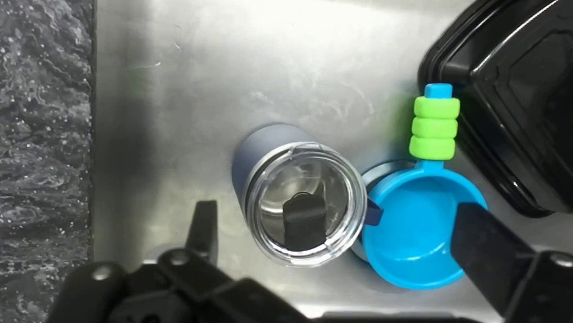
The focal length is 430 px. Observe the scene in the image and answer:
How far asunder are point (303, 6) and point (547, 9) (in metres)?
0.20

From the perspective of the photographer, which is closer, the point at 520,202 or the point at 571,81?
the point at 571,81

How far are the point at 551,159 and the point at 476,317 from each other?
198mm

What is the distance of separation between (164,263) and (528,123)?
1.221ft

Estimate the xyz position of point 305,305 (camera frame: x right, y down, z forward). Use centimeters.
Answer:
(1.9, 14.9, 45.2)

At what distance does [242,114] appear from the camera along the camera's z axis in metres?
0.39

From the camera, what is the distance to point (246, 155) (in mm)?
364

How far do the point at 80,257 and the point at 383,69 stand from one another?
29.4 centimetres

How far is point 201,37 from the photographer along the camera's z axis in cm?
36.9

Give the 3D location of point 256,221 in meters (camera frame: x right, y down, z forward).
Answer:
(-0.022, 0.043, 0.310)

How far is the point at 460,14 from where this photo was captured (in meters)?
0.40

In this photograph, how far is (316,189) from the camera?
0.32 m

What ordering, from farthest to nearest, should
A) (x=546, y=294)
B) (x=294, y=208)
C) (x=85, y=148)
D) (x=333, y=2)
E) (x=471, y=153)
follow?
(x=471, y=153) → (x=333, y=2) → (x=294, y=208) → (x=85, y=148) → (x=546, y=294)

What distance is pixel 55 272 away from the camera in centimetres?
26.3

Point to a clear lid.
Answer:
(304,205)

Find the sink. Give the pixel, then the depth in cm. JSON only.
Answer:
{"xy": [198, 62], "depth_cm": 37.4}

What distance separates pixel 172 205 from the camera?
402 mm

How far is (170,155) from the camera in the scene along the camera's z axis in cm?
39.0

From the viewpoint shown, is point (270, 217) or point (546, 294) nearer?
point (546, 294)
